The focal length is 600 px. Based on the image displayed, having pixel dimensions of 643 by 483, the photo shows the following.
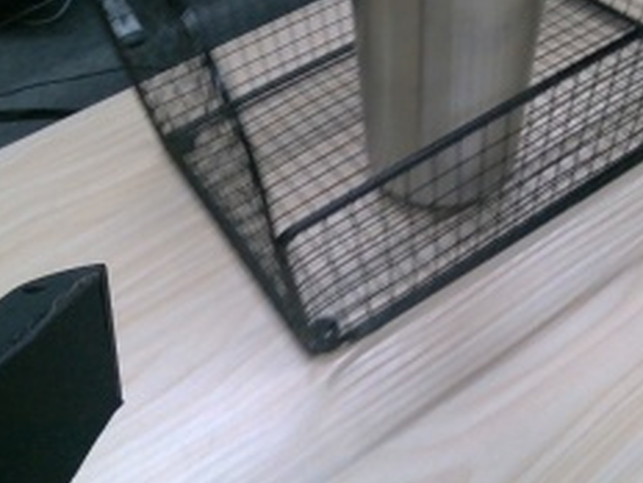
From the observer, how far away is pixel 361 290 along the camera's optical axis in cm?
32.7

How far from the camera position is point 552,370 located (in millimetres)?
286

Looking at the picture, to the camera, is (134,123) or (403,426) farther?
(134,123)

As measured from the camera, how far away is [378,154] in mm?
334

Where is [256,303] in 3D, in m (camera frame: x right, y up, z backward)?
(-0.036, -0.035, -0.339)

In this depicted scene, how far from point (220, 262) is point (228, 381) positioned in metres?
0.078

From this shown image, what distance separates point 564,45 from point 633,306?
0.754 ft

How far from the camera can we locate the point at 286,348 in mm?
319

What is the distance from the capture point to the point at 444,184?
32.4 cm

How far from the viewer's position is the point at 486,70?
0.273m

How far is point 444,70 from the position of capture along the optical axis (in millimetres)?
272

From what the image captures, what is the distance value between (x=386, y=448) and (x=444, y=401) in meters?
0.036

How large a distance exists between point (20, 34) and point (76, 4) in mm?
192

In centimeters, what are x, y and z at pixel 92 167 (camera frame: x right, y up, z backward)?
(-15.7, 5.1, -42.5)

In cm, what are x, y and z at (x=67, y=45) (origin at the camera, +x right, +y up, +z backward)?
(-72.1, 55.8, -176.9)

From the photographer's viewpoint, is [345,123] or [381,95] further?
[345,123]

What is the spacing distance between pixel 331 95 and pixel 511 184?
0.151m

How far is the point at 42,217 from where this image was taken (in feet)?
1.323

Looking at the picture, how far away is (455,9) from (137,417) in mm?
245

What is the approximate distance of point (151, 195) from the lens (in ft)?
1.319
